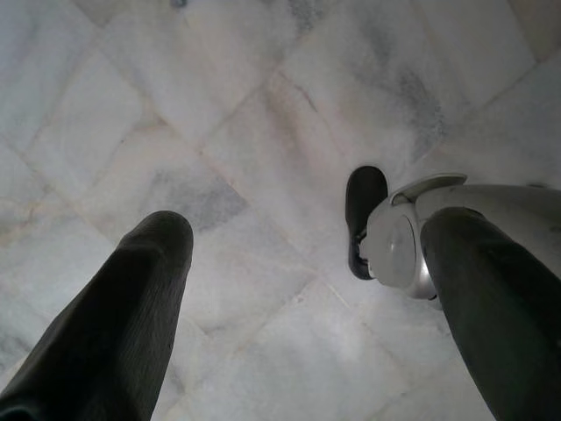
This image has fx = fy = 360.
<question>What's the depth of pixel (439,406) in this frame in metres? Round it. Leave out the unit.</question>
<answer>0.60</answer>
<question>Is pixel (85,301) or is pixel (119,143) the farther one from the camera?</question>
<answer>pixel (119,143)</answer>
<question>Order pixel (29,332) and pixel (475,243) by distance to the camera: which is closest?</question>
<answer>pixel (475,243)</answer>
<question>ok so pixel (133,300) and pixel (224,265), which one is further away from the camera in this shot</question>
<answer>pixel (224,265)</answer>
<question>What's the length of the vector from pixel (224,265) to pixel (119,143) in metres? Round it. Leave out the unit.</question>
<answer>0.27</answer>
<question>Straight-line distance, pixel (133,300) to pixel (29,332) in metres? Round it. Leave out the unit.</question>
<answer>0.77</answer>
